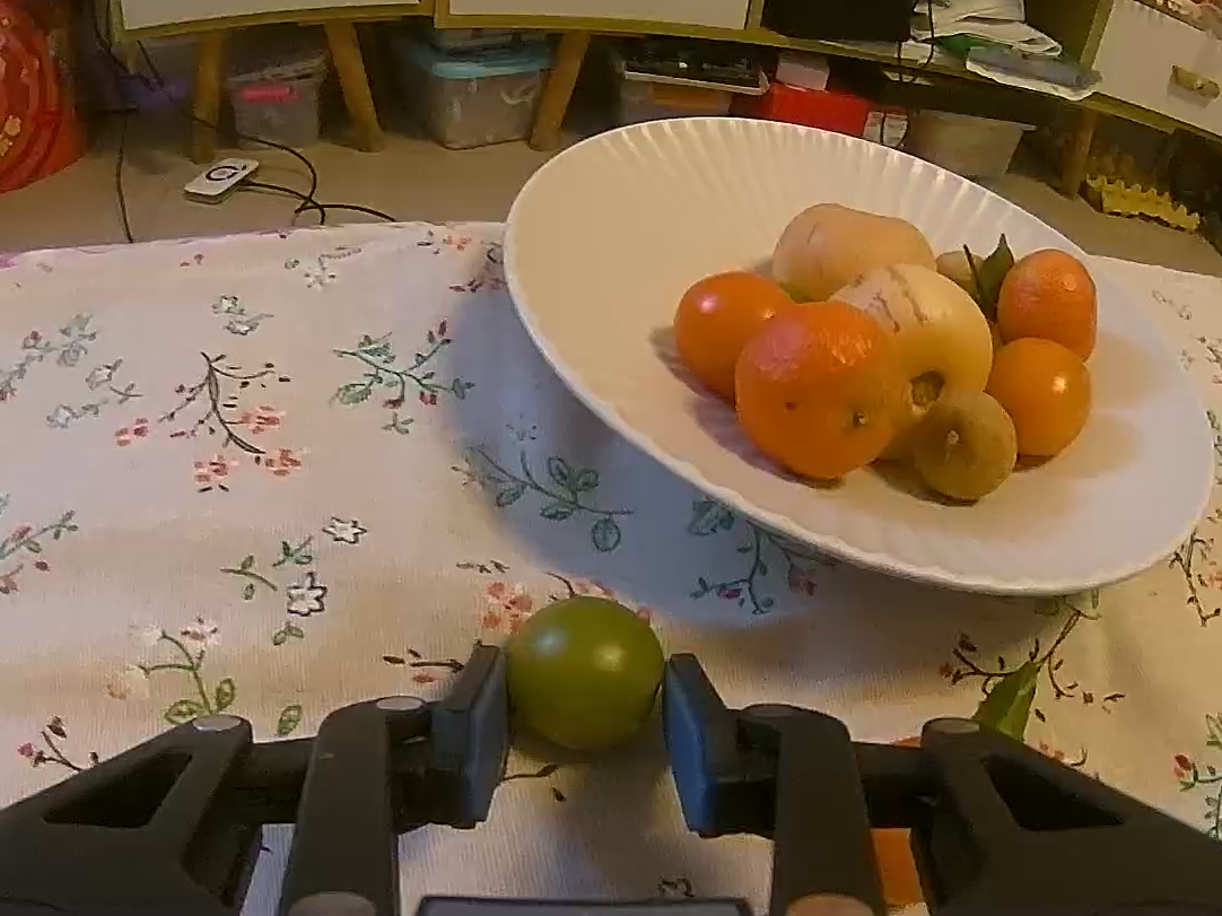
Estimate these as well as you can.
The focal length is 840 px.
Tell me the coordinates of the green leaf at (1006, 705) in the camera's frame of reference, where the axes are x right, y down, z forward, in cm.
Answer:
(9.8, 5.3, 17.3)
